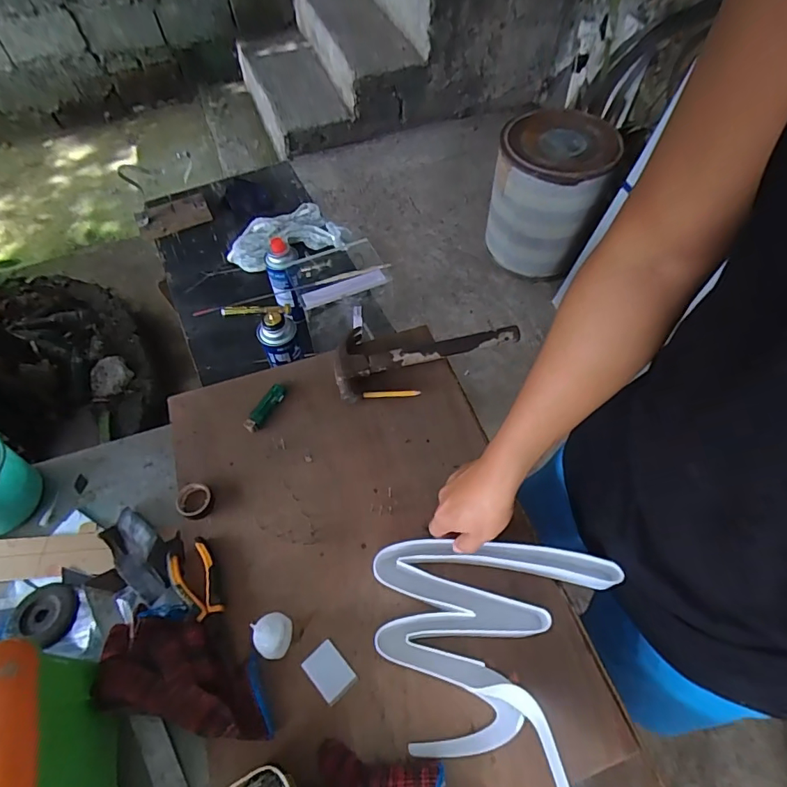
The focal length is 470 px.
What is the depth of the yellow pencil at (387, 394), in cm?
70.4
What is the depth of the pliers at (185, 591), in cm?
57.3
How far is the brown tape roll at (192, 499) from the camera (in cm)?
62.5
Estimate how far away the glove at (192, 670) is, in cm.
50.8
